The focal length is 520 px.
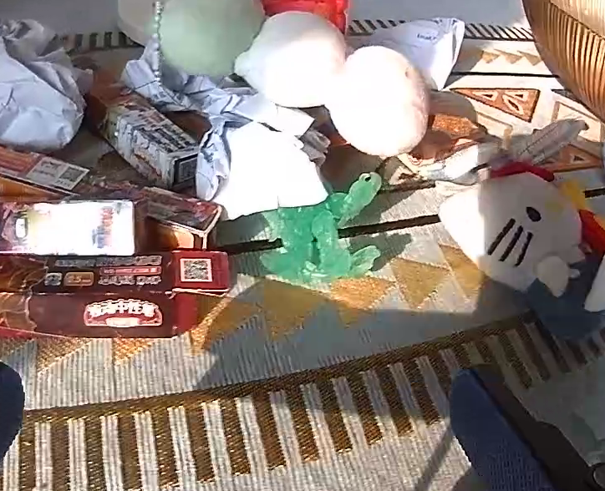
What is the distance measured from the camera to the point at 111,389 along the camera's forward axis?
0.484ft

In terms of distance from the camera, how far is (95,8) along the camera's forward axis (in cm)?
33.8

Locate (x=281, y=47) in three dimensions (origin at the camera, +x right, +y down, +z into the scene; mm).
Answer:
(-6, -71, 174)

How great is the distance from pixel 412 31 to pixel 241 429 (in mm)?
260

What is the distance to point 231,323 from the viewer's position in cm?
17.2

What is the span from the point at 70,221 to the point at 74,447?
2.86 inches

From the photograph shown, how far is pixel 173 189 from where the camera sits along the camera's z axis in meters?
0.205

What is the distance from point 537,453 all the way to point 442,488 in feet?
0.243

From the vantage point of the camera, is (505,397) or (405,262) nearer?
(505,397)

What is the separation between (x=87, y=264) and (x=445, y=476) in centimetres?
13.3

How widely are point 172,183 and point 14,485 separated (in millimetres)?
130

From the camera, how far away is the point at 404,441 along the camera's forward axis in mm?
150

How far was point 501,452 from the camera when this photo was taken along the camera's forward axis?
0.087 meters

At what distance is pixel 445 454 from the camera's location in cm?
14.8

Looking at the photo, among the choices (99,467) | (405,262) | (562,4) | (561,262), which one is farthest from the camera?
(562,4)

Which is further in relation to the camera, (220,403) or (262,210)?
(262,210)

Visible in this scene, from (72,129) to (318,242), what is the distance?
0.387ft

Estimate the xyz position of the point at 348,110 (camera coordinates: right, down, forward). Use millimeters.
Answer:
(17, -47, 176)

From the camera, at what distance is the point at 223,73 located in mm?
179

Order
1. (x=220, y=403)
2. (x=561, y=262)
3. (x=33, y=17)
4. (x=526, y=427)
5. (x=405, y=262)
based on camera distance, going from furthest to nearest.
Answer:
(x=33, y=17) → (x=405, y=262) → (x=561, y=262) → (x=220, y=403) → (x=526, y=427)

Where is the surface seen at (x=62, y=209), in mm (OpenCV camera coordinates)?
(-79, -12, 156)

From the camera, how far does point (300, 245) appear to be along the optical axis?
18.5 centimetres

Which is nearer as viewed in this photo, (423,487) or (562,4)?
(423,487)
